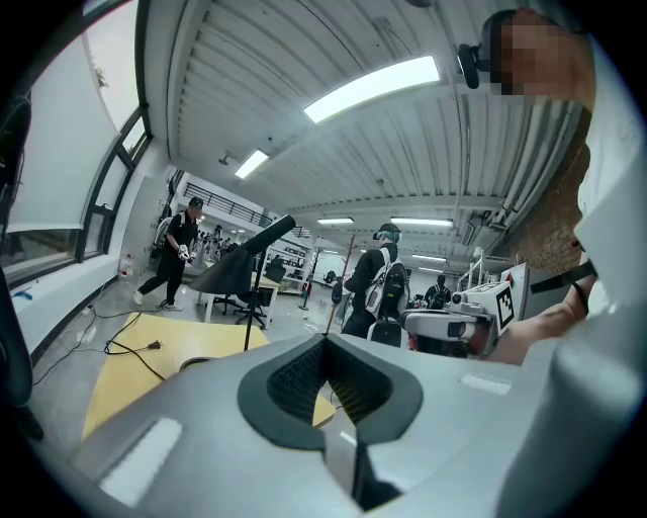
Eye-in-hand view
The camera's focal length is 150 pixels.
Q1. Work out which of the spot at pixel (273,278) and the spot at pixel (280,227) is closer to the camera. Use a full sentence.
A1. For the spot at pixel (273,278) versus the spot at pixel (280,227), closer to the camera is the spot at pixel (280,227).

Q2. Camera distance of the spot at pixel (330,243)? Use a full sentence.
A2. By my estimate, the spot at pixel (330,243) is 17.2 ft from the camera.

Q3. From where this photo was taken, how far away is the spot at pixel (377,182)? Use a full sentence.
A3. Seen from the camera, the spot at pixel (377,182) lies at a depth of 8.1 ft.

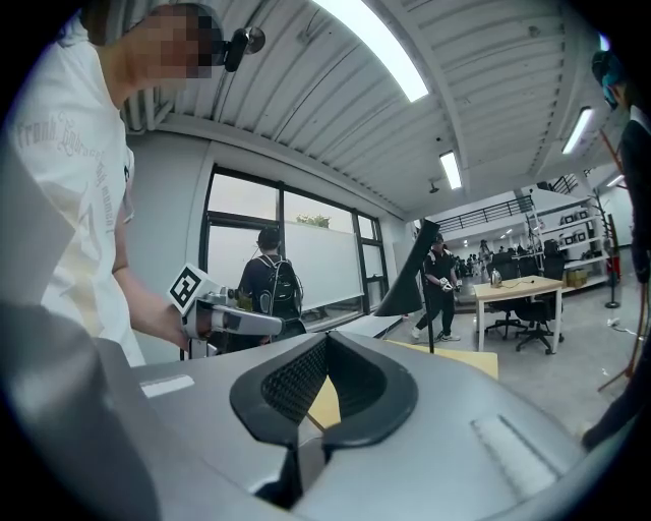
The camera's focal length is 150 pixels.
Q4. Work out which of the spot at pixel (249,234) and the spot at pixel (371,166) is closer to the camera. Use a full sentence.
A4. For the spot at pixel (249,234) versus the spot at pixel (371,166), closer to the camera is the spot at pixel (249,234).

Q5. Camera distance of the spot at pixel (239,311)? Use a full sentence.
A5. By my estimate, the spot at pixel (239,311) is 0.6 ft from the camera.

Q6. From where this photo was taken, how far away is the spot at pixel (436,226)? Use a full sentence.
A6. Seen from the camera, the spot at pixel (436,226) lies at a depth of 1.0 ft.

